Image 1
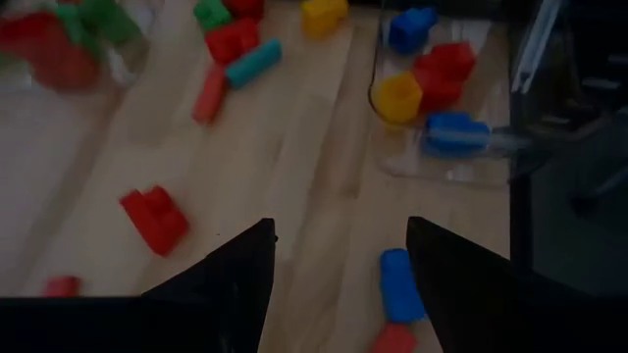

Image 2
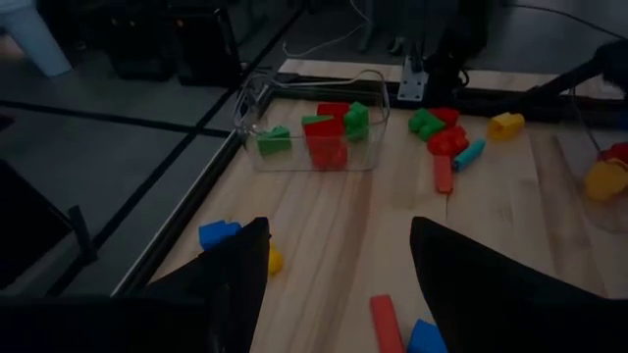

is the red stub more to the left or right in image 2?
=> Right.
